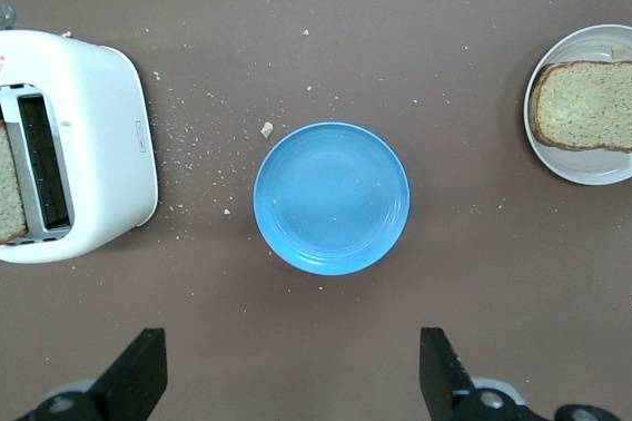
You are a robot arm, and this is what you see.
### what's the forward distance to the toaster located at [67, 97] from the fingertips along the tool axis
9.4 inches along the approach axis.

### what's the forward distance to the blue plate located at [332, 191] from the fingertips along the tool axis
15.8 inches along the approach axis.

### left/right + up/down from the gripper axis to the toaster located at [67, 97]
It's 8.8 inches to the left and 4.4 inches up.

